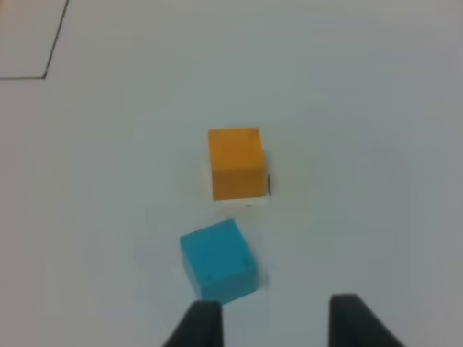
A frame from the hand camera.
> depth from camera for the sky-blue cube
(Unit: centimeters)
I'd estimate 36.6 cm.
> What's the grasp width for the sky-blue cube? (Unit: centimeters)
It's about 4.3 cm across.
